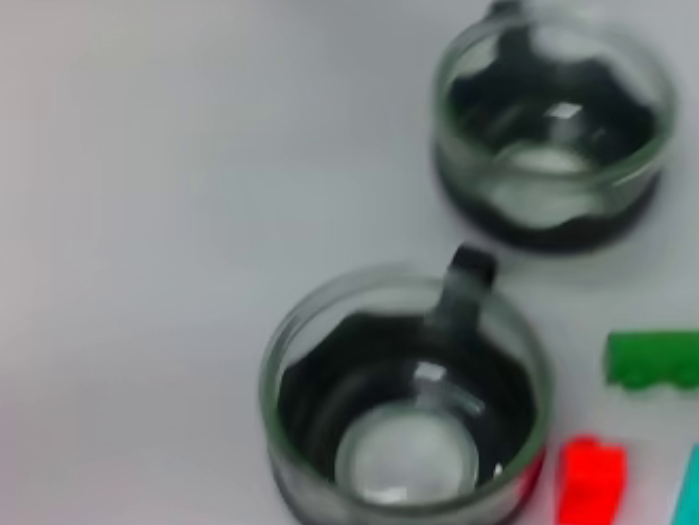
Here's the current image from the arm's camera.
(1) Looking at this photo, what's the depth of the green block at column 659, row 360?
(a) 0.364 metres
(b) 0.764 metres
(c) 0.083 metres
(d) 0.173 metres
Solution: (a) 0.364 metres
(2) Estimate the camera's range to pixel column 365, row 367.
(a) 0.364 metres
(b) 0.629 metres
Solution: (a) 0.364 metres
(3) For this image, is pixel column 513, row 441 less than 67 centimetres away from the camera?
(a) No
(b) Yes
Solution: (b) Yes
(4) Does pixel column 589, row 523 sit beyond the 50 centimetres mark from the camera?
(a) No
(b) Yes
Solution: (a) No
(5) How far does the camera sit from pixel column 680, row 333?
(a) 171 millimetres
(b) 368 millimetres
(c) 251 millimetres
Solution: (b) 368 millimetres
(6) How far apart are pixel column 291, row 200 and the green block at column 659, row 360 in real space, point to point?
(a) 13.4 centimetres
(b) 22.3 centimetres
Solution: (a) 13.4 centimetres
